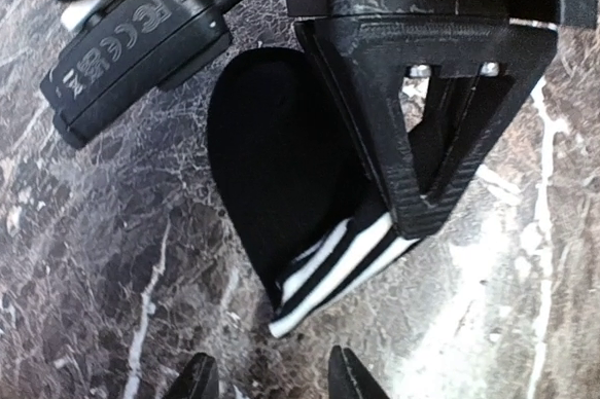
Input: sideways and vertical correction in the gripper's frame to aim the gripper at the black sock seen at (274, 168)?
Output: right by 1 mm; up by 32 mm
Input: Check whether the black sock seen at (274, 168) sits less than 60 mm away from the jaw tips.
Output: no
